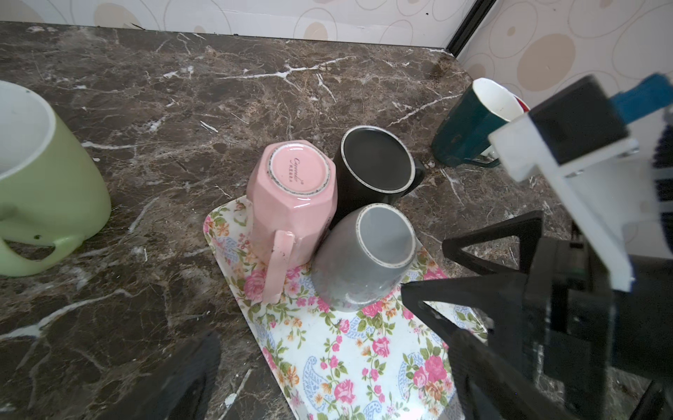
If someone looks at a mirrored copy of this photo, which side, left or right, should they search for the green mug at (54, 197)? Answer: right
Someone directly behind the camera, looking where it looks, wants to face the green mug at (54, 197). Should they turn right or left? Answer: left
